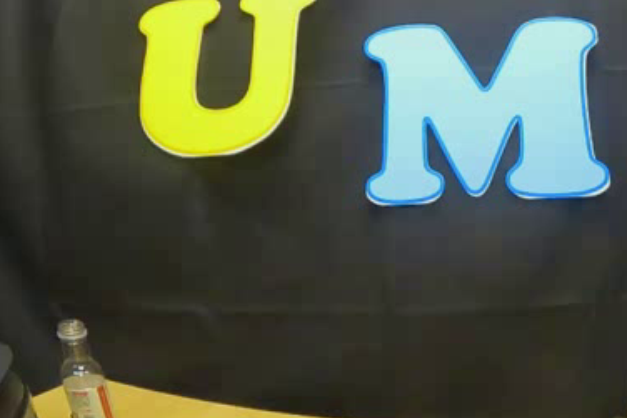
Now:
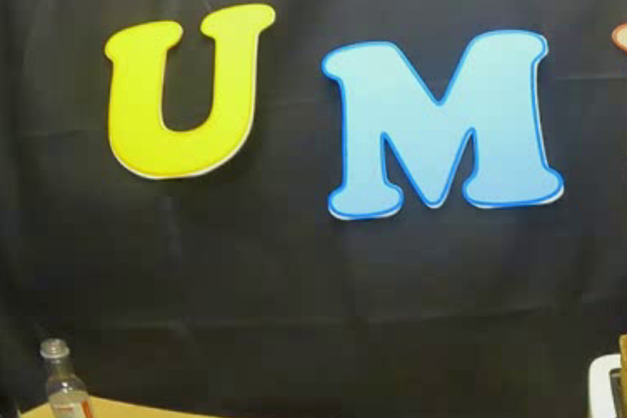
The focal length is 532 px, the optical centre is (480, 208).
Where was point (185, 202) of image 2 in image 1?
[216, 182]
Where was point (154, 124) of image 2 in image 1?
[187, 100]
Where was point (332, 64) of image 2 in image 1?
[375, 45]
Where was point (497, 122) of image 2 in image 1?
[544, 110]
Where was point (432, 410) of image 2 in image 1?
[466, 406]
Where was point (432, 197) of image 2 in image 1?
[474, 185]
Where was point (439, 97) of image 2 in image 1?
[485, 83]
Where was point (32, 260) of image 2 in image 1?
[53, 239]
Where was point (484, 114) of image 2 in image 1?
[530, 101]
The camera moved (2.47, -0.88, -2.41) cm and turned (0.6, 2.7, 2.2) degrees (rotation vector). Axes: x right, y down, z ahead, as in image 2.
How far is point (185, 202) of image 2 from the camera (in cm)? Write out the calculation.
Same point in image 1: (216, 182)
Lens distortion: too large to triangulate
Estimated depth ~ 70.5 cm
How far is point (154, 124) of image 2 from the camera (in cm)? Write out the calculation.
Same point in image 1: (187, 100)
Lens distortion: too large to triangulate
Estimated depth ~ 68.0 cm
